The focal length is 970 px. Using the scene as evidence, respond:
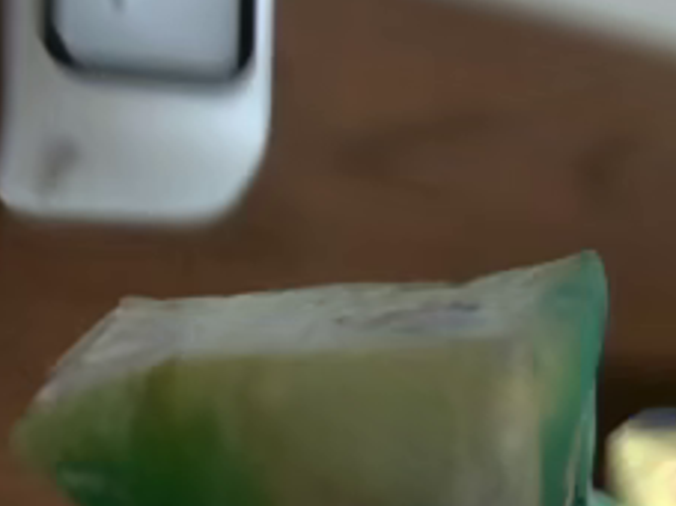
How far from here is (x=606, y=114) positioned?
1.698 feet

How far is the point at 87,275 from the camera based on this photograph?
35.9cm

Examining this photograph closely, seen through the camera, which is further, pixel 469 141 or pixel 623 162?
pixel 623 162

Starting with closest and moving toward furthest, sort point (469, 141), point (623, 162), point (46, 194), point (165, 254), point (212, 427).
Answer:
point (212, 427), point (46, 194), point (165, 254), point (469, 141), point (623, 162)

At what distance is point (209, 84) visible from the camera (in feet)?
1.093

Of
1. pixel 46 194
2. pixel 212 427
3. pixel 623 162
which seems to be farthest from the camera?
pixel 623 162

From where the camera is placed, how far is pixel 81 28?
315 millimetres

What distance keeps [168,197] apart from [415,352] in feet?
0.973

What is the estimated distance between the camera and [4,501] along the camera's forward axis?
1.046ft

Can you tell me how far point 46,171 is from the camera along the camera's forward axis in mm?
326

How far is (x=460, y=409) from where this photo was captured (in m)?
0.067

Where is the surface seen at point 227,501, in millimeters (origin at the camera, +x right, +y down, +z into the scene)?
(-8, 18, 69)

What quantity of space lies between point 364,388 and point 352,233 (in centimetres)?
35.1

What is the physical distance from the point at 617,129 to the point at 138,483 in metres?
0.483

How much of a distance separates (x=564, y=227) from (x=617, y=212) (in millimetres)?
40

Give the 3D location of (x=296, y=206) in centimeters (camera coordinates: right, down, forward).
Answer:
(-1.7, -1.9, 41.0)

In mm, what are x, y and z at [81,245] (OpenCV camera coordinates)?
(-95, -2, 362)

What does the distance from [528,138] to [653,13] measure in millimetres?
106

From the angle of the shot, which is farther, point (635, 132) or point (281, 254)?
point (635, 132)

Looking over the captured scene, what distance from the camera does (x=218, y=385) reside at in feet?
0.229

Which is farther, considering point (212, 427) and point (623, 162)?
point (623, 162)

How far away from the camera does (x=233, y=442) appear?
0.069m

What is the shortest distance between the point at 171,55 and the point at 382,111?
0.465ft
